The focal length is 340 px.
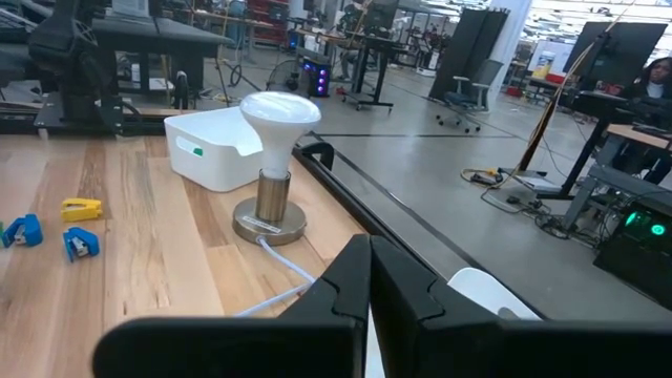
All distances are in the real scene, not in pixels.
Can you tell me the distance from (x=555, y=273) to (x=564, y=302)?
28.4 centimetres

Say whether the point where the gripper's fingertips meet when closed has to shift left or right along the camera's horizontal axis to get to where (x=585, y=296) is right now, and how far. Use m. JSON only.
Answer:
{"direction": "right", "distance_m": 1.431}

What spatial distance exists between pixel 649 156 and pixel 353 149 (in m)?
2.249

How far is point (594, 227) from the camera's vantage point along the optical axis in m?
2.661

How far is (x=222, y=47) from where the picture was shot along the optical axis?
112.3 centimetres

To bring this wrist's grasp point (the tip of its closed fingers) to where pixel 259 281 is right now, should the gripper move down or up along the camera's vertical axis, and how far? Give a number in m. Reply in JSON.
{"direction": "down", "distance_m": 0.081}

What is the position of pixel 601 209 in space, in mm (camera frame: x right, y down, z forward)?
(2017, 140, 2582)

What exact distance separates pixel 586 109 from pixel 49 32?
312.0 centimetres

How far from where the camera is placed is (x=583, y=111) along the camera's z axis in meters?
2.585

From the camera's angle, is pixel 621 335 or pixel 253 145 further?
pixel 253 145

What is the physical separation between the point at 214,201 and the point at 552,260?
7.962ft

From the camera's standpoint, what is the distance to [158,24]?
1.051 meters

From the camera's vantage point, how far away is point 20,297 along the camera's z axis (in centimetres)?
29.9

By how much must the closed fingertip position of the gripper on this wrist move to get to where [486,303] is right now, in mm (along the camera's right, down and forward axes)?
(130, 87, 209)

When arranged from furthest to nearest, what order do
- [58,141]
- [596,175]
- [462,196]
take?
1. [462,196]
2. [596,175]
3. [58,141]

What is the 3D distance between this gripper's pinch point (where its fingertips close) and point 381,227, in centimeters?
38.4

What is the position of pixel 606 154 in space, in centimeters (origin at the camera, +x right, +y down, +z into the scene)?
(192.7, -25.8, 241.8)

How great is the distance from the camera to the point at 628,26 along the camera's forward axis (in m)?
2.363

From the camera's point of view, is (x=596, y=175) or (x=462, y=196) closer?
(x=596, y=175)

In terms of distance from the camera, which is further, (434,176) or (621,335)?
(434,176)

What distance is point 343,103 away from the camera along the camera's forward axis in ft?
16.745

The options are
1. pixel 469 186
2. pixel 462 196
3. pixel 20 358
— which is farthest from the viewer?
pixel 469 186

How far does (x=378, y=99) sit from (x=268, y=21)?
1902 millimetres

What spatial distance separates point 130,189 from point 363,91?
4.935 m

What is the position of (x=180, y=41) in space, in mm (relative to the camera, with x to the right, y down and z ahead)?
(-466, -446, 1011)

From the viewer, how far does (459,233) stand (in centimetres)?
231.8

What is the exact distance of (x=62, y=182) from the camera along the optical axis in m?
0.467
